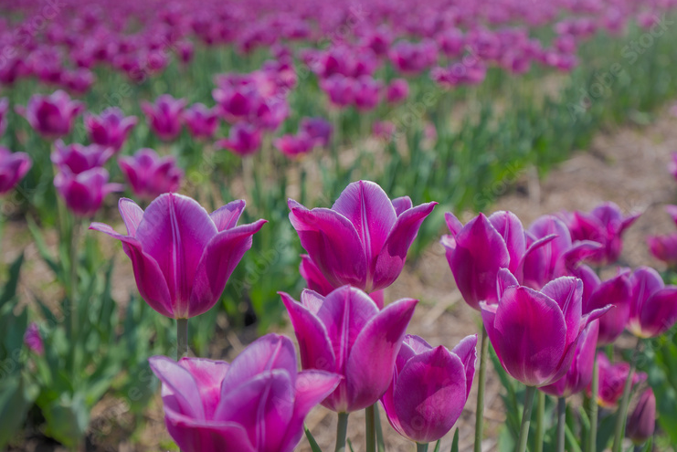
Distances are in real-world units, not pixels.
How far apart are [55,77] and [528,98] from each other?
3816 millimetres

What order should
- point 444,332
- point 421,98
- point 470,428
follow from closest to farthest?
point 470,428 < point 444,332 < point 421,98

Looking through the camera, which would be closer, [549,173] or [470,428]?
[470,428]

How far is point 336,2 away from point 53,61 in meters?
8.24

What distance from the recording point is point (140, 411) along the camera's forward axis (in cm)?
218

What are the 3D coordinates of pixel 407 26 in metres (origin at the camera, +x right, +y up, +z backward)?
(0.75, 2.13, -7.02)

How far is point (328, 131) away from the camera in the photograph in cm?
335

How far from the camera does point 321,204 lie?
314 centimetres

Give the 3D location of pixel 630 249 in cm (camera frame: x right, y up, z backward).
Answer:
(170, -14, -370)

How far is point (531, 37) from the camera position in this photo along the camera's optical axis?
31.3 feet

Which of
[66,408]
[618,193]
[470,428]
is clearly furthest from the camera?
[618,193]

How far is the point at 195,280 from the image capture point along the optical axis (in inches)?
32.4

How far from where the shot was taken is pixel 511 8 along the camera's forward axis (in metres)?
9.76

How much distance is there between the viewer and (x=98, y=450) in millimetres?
2206

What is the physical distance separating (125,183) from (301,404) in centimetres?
337

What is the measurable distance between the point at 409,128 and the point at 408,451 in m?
2.54

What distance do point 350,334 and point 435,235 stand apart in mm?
2918

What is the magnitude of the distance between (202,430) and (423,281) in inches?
110

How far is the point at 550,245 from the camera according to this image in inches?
38.8

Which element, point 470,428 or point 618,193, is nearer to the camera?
point 470,428

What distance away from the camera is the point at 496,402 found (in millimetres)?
2517

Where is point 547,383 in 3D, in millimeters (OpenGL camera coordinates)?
(275, -207, -838)

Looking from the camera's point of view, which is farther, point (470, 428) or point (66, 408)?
point (470, 428)
